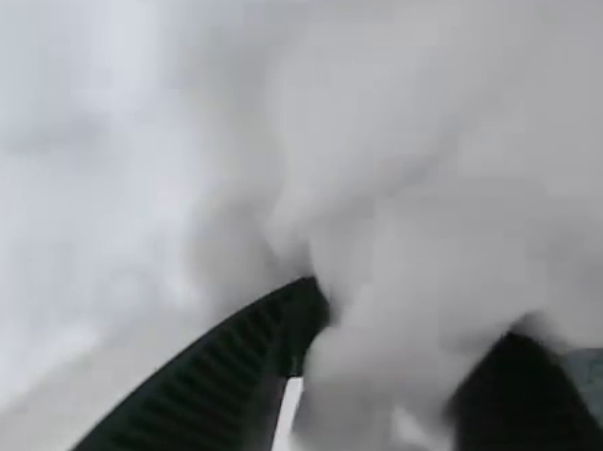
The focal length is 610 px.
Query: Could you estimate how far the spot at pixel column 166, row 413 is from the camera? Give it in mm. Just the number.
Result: 118
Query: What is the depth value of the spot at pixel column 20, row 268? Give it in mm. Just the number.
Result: 170
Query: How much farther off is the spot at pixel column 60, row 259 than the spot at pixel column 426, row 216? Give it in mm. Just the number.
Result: 30
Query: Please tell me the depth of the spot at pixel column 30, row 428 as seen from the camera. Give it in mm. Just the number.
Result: 186
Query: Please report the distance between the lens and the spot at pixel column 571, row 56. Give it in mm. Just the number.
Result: 119
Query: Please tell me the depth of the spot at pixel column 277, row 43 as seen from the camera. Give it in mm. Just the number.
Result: 137
